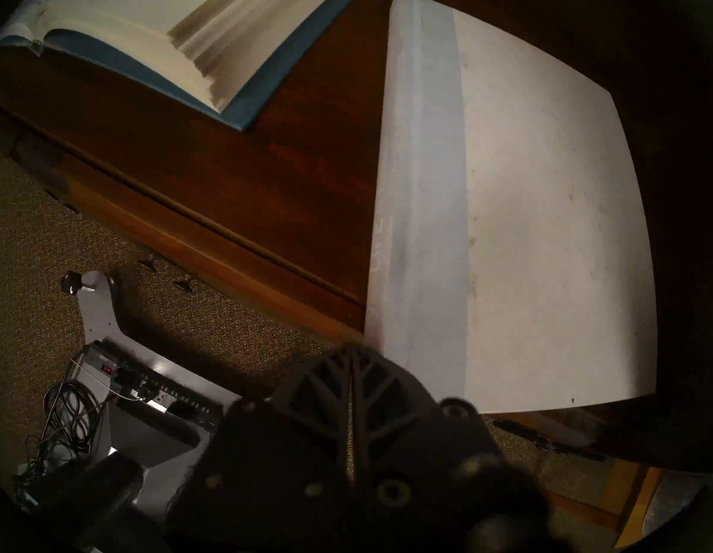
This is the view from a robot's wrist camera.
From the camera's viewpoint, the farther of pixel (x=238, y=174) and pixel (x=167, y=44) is pixel (x=238, y=174).
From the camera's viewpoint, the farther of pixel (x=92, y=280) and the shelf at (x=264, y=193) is pixel (x=92, y=280).
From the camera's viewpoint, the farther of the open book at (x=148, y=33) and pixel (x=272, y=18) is pixel (x=272, y=18).
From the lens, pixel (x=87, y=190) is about 0.121 metres away.
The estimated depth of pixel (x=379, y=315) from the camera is 0.122 metres.
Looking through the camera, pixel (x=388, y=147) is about 0.138 metres away.
